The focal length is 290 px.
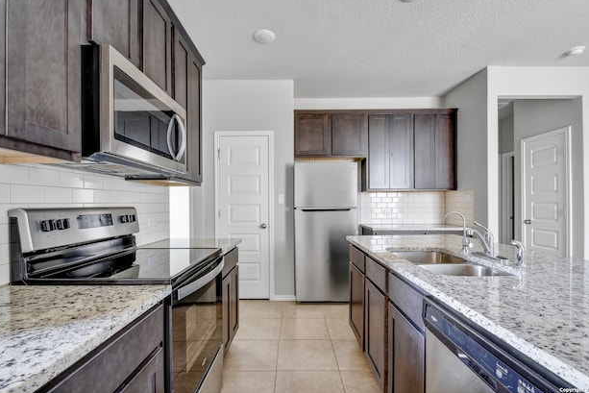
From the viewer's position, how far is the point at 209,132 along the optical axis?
3.60m

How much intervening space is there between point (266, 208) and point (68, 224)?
2367 mm

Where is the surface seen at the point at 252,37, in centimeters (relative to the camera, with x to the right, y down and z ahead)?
(-39, -145, 265)

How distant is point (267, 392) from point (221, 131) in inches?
109

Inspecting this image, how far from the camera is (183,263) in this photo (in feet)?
4.57

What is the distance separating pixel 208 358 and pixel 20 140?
4.11 ft

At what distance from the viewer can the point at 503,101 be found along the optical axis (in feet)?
13.3

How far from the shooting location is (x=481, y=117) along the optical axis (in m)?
3.37

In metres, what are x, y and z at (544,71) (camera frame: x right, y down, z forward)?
(2.82, -1.41, 3.30)

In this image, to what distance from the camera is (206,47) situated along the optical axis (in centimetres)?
283

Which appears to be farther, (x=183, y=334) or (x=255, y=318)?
(x=255, y=318)

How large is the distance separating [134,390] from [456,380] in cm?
97

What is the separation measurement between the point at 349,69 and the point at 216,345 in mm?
2997

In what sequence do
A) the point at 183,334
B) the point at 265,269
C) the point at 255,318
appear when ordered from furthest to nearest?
1. the point at 265,269
2. the point at 255,318
3. the point at 183,334

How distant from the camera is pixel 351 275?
2427 millimetres

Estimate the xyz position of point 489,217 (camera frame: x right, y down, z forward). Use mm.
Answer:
(2155, 233, 3238)

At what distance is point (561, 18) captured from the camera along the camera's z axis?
7.88 feet

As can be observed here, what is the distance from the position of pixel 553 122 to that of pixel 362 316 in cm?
359

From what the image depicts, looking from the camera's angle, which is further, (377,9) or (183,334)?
(377,9)

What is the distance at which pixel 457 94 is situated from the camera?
387 centimetres

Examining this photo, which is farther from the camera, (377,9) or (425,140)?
(425,140)

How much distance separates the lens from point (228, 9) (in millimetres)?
2262

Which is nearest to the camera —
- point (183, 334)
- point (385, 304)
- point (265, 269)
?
point (183, 334)
